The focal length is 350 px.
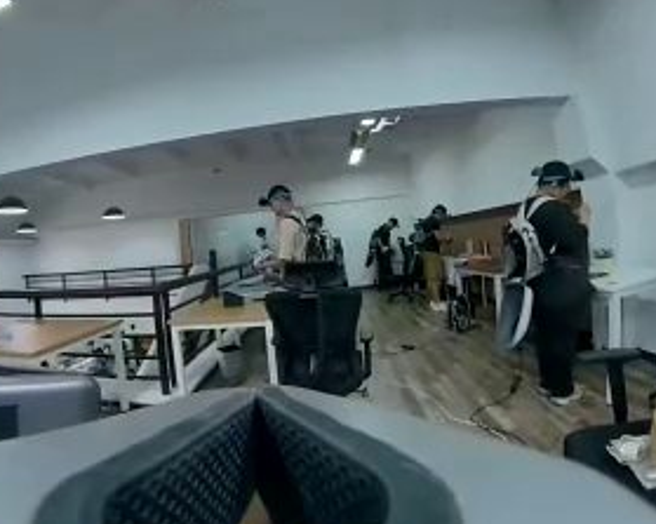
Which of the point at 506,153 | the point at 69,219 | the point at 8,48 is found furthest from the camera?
the point at 69,219

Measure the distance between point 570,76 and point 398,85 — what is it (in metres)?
1.471

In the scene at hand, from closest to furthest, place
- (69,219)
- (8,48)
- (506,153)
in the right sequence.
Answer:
(8,48) < (506,153) < (69,219)

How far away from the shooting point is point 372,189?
5.281 meters

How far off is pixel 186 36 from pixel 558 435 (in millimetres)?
3722

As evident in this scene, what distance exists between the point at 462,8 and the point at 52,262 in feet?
19.538

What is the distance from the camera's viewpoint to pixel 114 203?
4.409 meters

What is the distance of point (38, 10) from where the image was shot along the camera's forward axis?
1986 mm

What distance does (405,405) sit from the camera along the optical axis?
8.189 ft

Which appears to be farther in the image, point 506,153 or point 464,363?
point 506,153

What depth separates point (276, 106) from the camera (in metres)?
2.420

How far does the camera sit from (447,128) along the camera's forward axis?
16.871ft

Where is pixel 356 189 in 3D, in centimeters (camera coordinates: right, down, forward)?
(44.0, -108.6, 527.9)

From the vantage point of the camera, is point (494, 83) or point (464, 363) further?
point (464, 363)

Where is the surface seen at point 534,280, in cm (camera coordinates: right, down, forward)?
(130.7, 14.2, 216.3)

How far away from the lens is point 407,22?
2396 millimetres

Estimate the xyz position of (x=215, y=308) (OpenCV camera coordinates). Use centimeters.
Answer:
(-92.2, 40.6, 283.6)

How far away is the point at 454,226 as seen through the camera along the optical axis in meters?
5.519

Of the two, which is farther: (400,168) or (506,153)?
(400,168)

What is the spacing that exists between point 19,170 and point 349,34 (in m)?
3.133

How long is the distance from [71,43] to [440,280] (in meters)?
5.335

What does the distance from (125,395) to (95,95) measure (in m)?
2.513

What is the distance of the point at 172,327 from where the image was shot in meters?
2.378
